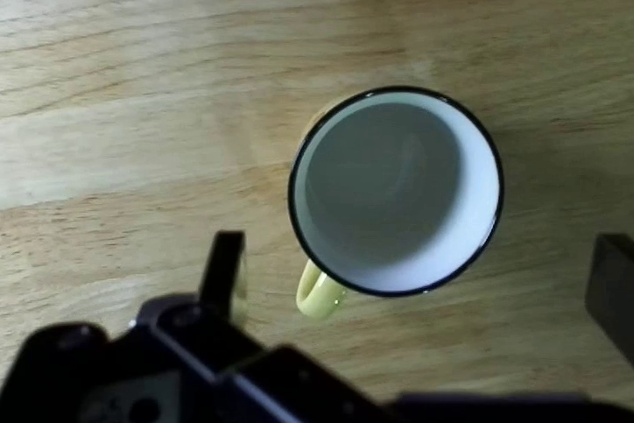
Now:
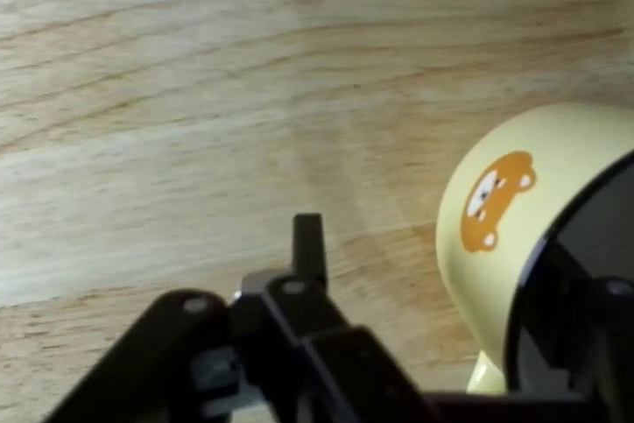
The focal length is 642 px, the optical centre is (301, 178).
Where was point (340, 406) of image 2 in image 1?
on the gripper
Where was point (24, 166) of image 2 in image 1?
[56, 118]
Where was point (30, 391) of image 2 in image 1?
[53, 256]
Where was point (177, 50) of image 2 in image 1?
[146, 53]
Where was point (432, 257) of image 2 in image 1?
hidden
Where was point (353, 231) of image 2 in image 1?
[248, 164]
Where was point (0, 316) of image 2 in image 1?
[38, 208]
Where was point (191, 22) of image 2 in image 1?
[155, 38]
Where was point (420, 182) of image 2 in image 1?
[288, 135]
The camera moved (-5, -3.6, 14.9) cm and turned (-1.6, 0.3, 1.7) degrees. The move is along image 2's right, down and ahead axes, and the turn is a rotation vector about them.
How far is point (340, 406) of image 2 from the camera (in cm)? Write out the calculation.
Same point in image 1: it moves with the camera, so can't triangulate
Depth by eye ≈ 8.6 cm
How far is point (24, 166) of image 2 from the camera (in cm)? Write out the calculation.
Same point in image 1: (56, 118)
Lens distortion: small
With the camera's turn undone = (56, 118) rotated by (1.6, -0.3, -1.7) degrees = (49, 107)
Shift in y = 107 − 166 = -59 px
Pixels from centre = 107 − 178 = -71 px
Depth = (focal length × move down − pixels from centre × move ahead) ÷ shift = (642 × (-3.6) − (-71) × 14.9) ÷ (-59) = (-2311.2 − (-1057.9)) ÷ (-59) = -1253.3 ÷ (-59) = 21.2 cm
